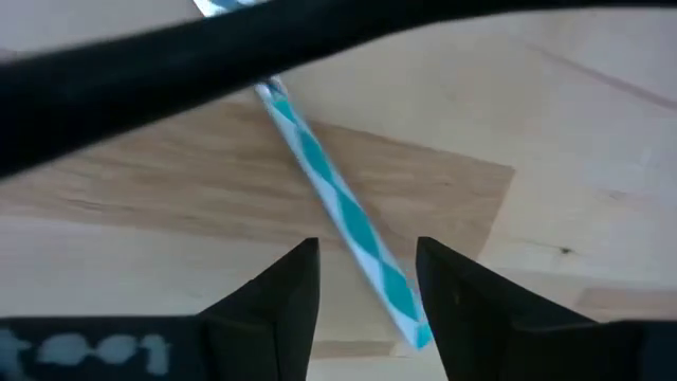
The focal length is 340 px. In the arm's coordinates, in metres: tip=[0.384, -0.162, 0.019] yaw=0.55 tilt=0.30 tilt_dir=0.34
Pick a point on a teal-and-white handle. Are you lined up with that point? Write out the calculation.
Teal-and-white handle: pixel (339, 206)
Spot straight below the gripper: (356, 230)
Offset right in the image ≈ -0.007 m
Offset up in the image ≈ 0.010 m
Image right, in the arm's axes = (cos(yaw), sin(yaw)) = (cos(0.55), sin(0.55)) = (0.853, 0.523)
Image up, in the arm's axes = (-sin(yaw), cos(yaw)) = (-0.523, 0.853)
Move = offset right * image right + offset up * image up = -0.007 * (0.853, 0.523) + 0.010 * (-0.523, 0.853) = (-0.011, 0.005) m
Target = tip + move = (0.384, -0.162) + (-0.011, 0.005) = (0.373, -0.157) m
Distance to move = sqrt((-0.011)^2 + 0.005^2) = 0.012 m
Lined up (within 0.02 m)? 0.012 < 0.02, so yes
